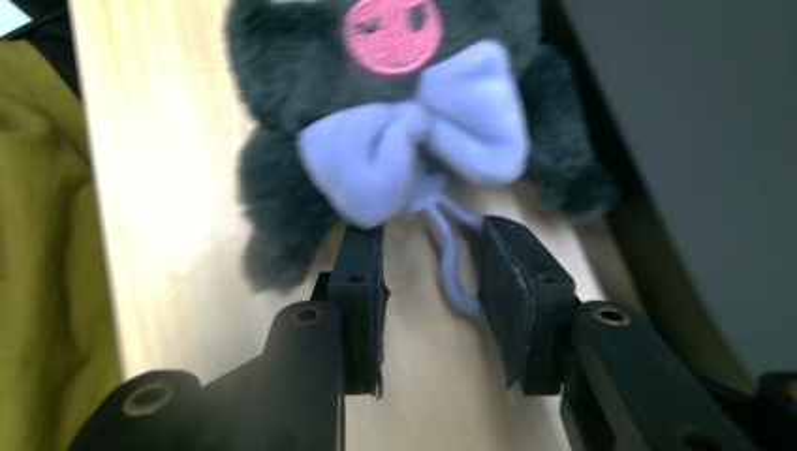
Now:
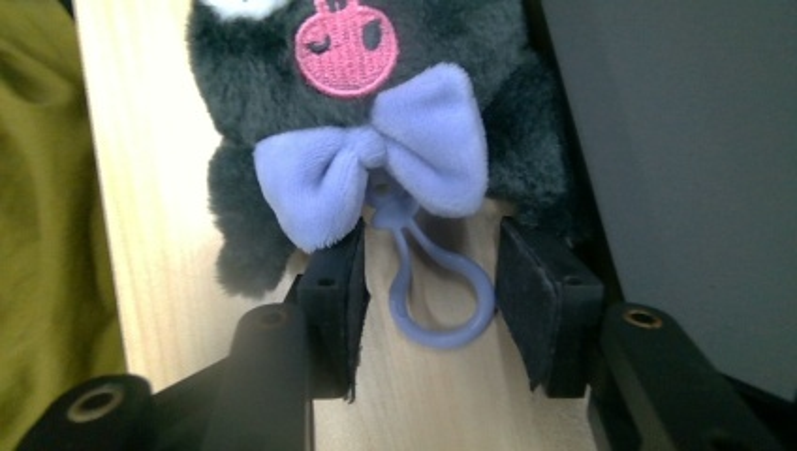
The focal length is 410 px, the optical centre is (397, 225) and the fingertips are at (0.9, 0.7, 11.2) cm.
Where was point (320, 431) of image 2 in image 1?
[349, 427]
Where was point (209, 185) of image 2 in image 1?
[239, 174]
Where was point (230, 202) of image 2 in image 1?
[265, 188]
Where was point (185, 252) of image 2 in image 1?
[195, 258]
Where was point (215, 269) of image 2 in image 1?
[240, 265]
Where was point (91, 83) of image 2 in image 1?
[89, 95]
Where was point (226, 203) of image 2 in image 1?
[260, 191]
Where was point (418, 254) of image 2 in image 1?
[457, 229]
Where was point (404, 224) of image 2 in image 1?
[439, 203]
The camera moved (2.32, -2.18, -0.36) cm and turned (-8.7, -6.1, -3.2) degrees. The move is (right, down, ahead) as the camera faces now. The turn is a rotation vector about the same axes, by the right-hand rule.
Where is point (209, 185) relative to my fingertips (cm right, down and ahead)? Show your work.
Match in image 1: (239, 174)
Lens distortion: small
With the camera's turn undone = (239, 174) rotated by (8.7, 6.1, 3.2) degrees = (288, 104)
Parallax in y = 104 - 185 = -81 px
Pixels from centre = 104 - 225 = -121 px
Depth = (focal length * move down - pixels from centre * move ahead) / parallax = (410 * (-2.18) - (-121) * (-0.36)) / (-81) = (-893.8 - 43.56) / (-81) = -937.36 / (-81) = 11.6 cm
Right of the camera = (x - centre x) * depth / focal length = (209 - 397) * 11.6 / 410 = -5.3 cm
Down from the camera = (y - centre y) * depth / focal length = (185 - 225) * 11.6 / 410 = -1.1 cm
Offset = (right, down, depth) - fingertips = (-5.3, -1.1, 11.6) - (0.9, 0.7, 11.2) = (-6.2, -1.8, 0.4) cm
Between the fingers? no
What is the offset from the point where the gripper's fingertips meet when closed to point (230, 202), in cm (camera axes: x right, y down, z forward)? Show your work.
Match in image 1: (265, 188)
Lens distortion: small
With the camera's turn undone = (265, 188) rotated by (8.7, 6.1, 3.2) degrees = (313, 120)
Parallax in x = 313 - 230 = 83 px
Pixels from centre = 313 - 397 = -84 px
Depth = (focal length * move right - pixels from centre * move ahead) / parallax = (410 * 2.32 - (-84) * (-0.36)) / 83 = (951.2 - 30.24) / 83 = 920.96 / 83 = 11.1 cm
Right of the camera = (x - centre x) * depth / focal length = (230 - 397) * 11.1 / 410 = -4.5 cm
Down from the camera = (y - centre y) * depth / focal length = (202 - 225) * 11.1 / 410 = -0.6 cm
Offset = (right, down, depth) - fingertips = (-4.5, -0.6, 11.1) - (0.9, 0.7, 11.2) = (-5.4, -1.3, -0.1) cm
Between the fingers? no
